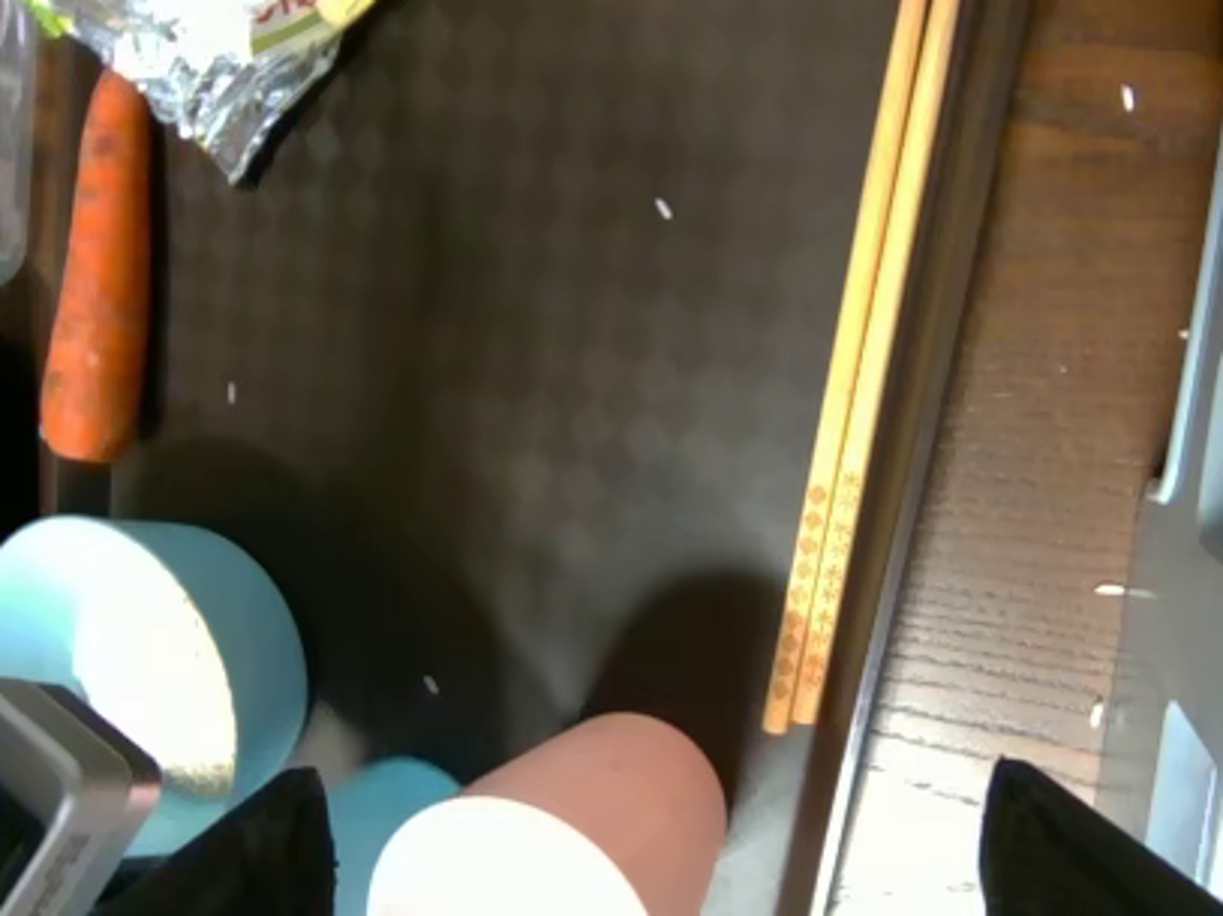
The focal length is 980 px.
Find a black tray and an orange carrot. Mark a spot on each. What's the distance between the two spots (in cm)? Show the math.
Black tray: pixel (500, 325), depth ~ 29.4 cm
Orange carrot: pixel (97, 343), depth ~ 32.3 cm
Difference across the image ~ 13.9 cm
Depth difference = 32.3 - 29.4 = 2.9 cm
Total distance = sqrt(difference across the image**2 + depth difference**2) = sqrt(13.9**2 + 2.9**2) = 14.2 cm
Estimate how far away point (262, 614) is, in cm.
31.6
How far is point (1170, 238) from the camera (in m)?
0.232
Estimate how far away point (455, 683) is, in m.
0.318
